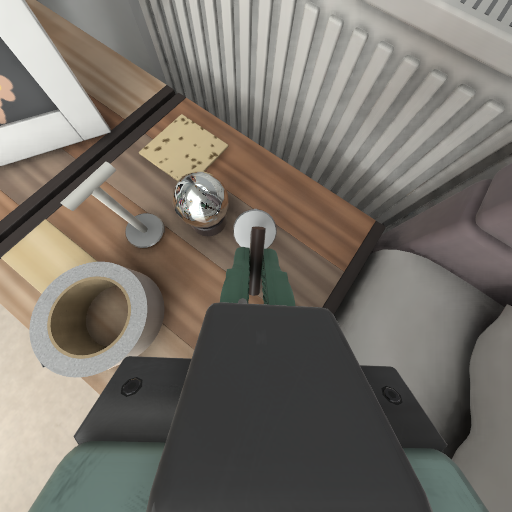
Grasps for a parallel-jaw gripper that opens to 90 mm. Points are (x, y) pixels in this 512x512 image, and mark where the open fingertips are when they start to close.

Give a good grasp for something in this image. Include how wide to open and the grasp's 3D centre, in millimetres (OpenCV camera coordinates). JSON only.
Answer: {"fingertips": [[167, 215], [236, 192]], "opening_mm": 84, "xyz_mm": [-63, -62, 241]}

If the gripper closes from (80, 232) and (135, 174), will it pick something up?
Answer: Yes

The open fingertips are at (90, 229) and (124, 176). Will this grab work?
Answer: Yes

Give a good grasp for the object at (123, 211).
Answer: [[78, 227], [136, 176]]

